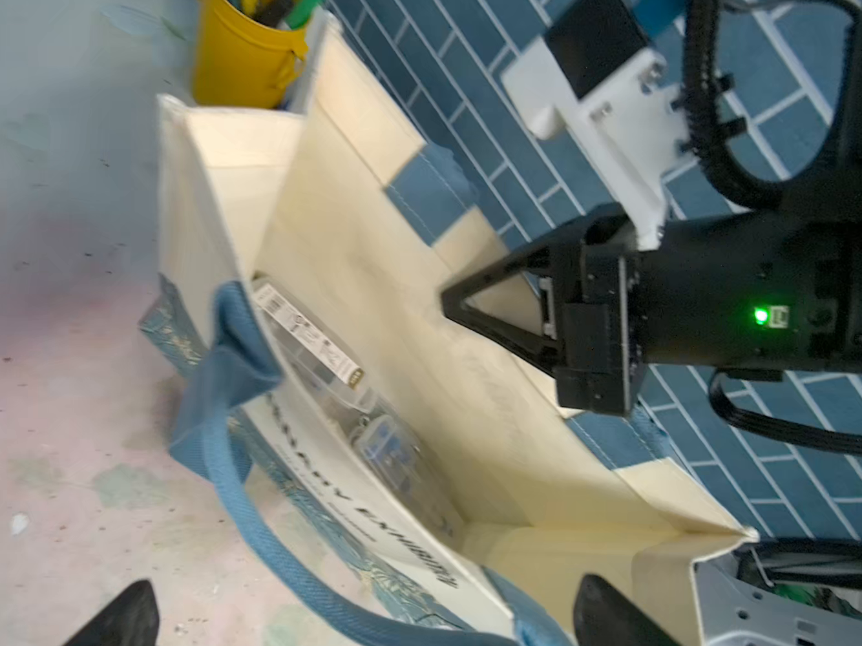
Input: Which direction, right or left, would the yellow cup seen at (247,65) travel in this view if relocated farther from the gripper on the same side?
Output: left
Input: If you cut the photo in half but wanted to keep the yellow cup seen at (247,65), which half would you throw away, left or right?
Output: right
